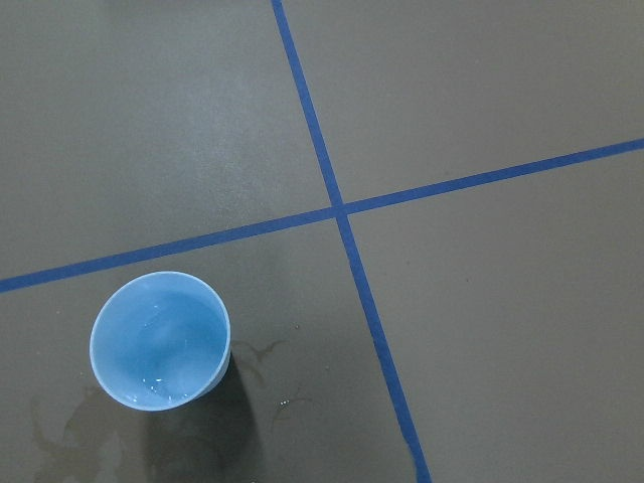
Q: Which sits further from the lens, the spot at pixel (103, 336) or the spot at pixel (91, 384)?
A: The spot at pixel (91, 384).
Q: Length of the straight line joining the spot at pixel (508, 363) and the spot at pixel (200, 90)? In inches, please.
A: About 13.6in.
Q: Distance from camera to the spot at pixel (508, 363): does it exceed 6in? Answer yes or no.
A: Yes.
Q: Could you figure out which of the spot at pixel (478, 143) and the spot at pixel (318, 317) is farther away?
A: The spot at pixel (478, 143).
Q: Camera-to-spot at pixel (200, 90) range? In inches, please.
A: About 16.4in.
Q: Check whether the distance from the camera to the spot at pixel (426, 51) is below 10in. Answer yes or no.
A: No.
Q: How far is it from the spot at pixel (426, 51) over to the spot at pixel (478, 143)? In inches, please.
A: About 4.3in.
